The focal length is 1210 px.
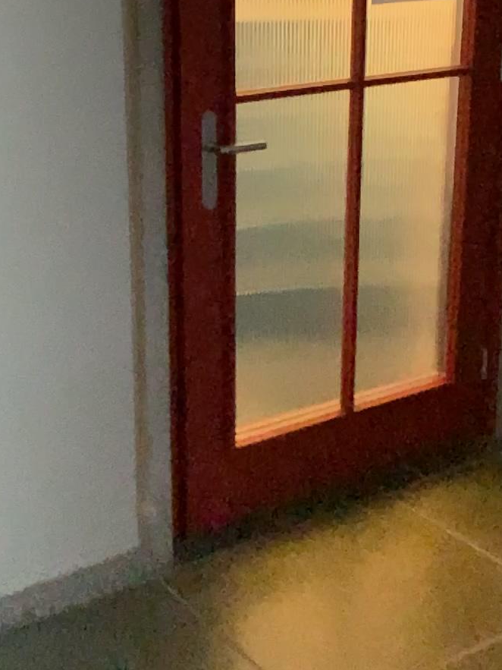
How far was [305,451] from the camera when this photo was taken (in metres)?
3.18

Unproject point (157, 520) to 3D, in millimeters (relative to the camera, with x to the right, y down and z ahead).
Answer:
(-219, 429, 2848)

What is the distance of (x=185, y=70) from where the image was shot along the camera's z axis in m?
2.62

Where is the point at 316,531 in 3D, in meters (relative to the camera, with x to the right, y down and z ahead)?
(0.16, 0.49, 3.11)

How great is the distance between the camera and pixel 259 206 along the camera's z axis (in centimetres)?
284

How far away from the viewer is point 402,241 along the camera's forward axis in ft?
10.4

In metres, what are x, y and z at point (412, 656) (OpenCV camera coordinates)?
(0.34, 0.67, 2.61)

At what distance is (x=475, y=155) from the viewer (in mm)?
3312

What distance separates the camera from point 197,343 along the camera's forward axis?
2.84 meters

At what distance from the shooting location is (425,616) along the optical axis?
2.75 m

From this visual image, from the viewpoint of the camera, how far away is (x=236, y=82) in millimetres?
2720

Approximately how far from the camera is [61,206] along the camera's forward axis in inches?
98.6
